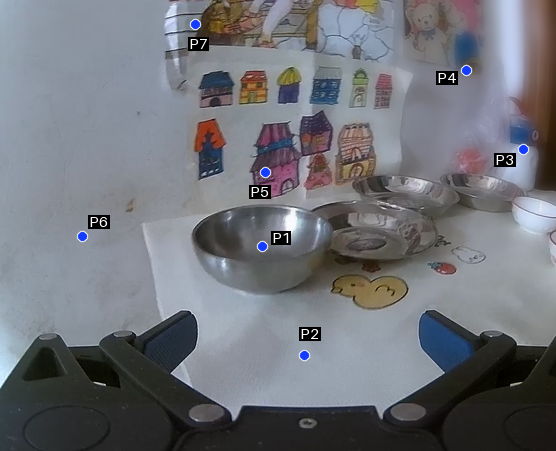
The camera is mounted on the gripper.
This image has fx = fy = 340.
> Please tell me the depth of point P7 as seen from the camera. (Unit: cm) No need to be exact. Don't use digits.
thirty-eight centimetres
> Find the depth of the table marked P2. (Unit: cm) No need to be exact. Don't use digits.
twenty-three centimetres
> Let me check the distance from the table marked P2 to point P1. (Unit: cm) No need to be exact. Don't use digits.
thirteen centimetres
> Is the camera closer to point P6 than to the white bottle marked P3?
yes
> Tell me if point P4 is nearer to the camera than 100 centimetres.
yes
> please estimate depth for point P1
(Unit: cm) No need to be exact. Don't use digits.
thirty-three centimetres
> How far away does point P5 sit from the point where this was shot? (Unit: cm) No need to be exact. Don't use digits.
fifty centimetres
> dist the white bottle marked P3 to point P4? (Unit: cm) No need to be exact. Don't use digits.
twenty centimetres
